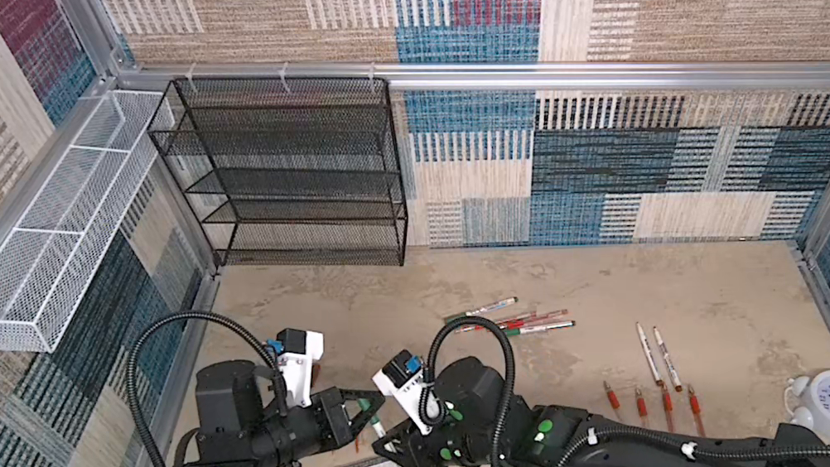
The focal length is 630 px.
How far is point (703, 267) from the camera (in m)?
1.206
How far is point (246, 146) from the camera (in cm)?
106.6
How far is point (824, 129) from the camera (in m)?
1.069
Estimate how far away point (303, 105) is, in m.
1.012
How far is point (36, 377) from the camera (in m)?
0.794
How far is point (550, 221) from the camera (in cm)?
122.1
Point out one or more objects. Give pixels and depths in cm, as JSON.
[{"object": "black wire mesh shelf", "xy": [275, 171], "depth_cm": 111.3}, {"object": "white wire mesh basket", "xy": [27, 295], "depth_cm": 71.9}]
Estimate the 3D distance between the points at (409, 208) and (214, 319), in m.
0.550
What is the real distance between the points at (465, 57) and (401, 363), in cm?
51.7
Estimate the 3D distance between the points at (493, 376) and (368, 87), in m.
0.540
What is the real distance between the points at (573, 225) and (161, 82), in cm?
74.0
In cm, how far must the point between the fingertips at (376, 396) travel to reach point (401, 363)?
11.2
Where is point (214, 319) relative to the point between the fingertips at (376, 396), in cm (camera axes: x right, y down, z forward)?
-15.3, -9.8, -11.5
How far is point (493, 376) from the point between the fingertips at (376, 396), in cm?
22.1
